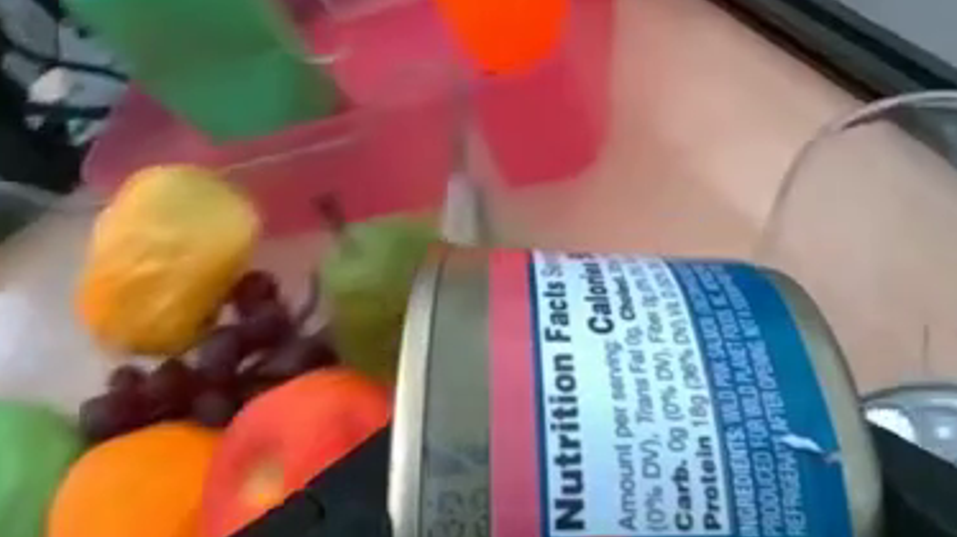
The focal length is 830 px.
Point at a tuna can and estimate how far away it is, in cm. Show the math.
Location: (635, 489)
Endpoints: (390, 490), (878, 490)
Apparent span = 878 - 390 = 488 px
Actual span: about 4.4 cm
Depth = focal length * actual span / apparent span = 830 * 4.4 / 488 = 7.5 cm
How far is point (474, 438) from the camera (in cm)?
7.5
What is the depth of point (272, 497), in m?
0.223
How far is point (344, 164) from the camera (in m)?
0.358
